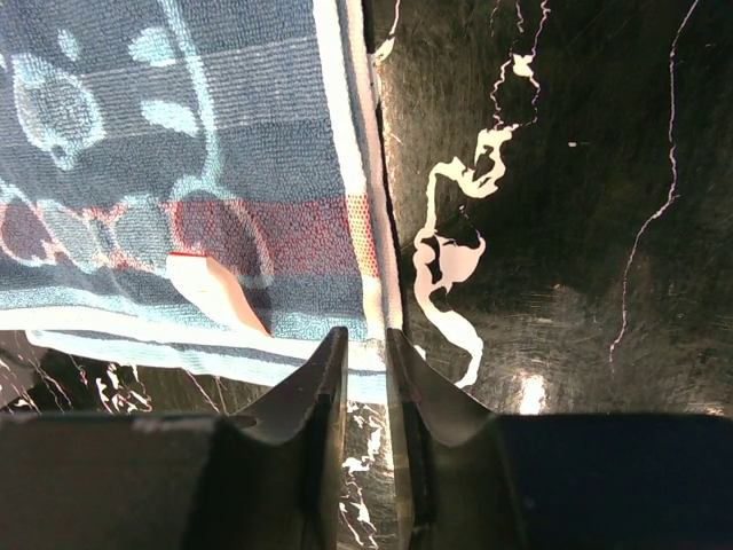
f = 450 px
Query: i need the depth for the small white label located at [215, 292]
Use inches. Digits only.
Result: 6.5
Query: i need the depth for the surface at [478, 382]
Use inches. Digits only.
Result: 6.6
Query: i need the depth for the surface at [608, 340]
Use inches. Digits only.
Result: 5.5
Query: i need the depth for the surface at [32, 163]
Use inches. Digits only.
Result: 7.3
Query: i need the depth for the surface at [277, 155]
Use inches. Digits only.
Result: 5.6
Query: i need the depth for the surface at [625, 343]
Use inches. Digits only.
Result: 5.5
